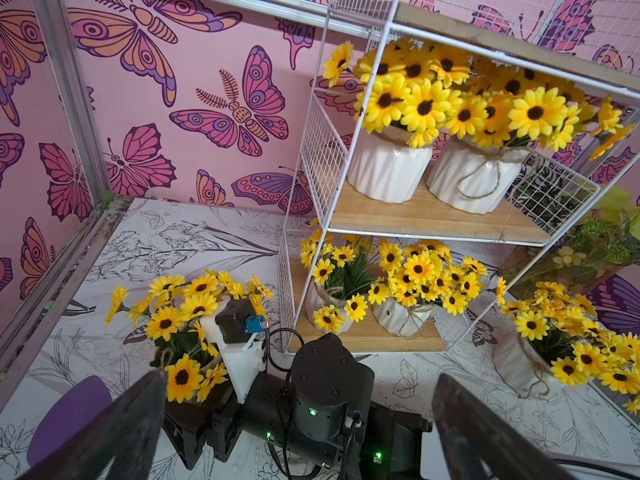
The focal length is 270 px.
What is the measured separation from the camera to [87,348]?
35.6cm

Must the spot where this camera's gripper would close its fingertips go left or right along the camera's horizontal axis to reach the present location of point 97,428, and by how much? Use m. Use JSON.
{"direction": "left", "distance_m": 0.049}

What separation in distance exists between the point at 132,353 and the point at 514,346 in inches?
24.02

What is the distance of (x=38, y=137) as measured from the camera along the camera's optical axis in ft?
1.372

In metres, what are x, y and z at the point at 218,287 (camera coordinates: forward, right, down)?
(0.281, -0.110, 0.047)

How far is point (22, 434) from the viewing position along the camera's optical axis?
0.278 meters

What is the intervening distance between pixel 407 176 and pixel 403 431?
0.244 meters

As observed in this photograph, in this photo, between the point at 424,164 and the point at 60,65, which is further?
the point at 60,65

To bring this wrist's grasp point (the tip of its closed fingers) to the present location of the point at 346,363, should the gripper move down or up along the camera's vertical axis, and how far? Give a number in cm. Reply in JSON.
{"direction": "down", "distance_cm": 5.3}

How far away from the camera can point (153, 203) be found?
604mm

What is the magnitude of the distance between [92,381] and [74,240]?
1.109 ft

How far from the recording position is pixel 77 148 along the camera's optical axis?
1.714ft

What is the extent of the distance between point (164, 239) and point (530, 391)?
27.81 inches

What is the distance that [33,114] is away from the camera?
1.321 feet

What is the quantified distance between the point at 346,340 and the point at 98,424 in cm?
42.2

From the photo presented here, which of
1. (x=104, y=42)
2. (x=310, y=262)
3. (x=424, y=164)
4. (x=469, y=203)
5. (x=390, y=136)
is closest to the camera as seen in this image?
(x=390, y=136)

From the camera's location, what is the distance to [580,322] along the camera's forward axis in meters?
0.432

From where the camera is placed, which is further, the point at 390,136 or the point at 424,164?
the point at 424,164

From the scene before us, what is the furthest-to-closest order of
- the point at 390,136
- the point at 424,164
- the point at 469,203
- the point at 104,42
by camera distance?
the point at 104,42
the point at 469,203
the point at 424,164
the point at 390,136

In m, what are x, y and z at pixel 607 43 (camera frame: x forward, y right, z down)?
(0.599, 0.592, -0.382)

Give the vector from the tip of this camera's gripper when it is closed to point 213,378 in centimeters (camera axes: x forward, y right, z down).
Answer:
(16.9, -10.0, 8.2)

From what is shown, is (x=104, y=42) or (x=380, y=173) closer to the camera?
(x=380, y=173)

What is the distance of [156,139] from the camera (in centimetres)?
57.2

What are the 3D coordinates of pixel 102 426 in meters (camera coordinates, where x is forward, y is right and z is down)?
(0.066, -0.056, 0.045)

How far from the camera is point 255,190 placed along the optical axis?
683mm

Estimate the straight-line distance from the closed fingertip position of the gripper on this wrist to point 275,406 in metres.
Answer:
0.207

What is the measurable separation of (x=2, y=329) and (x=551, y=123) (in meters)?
0.735
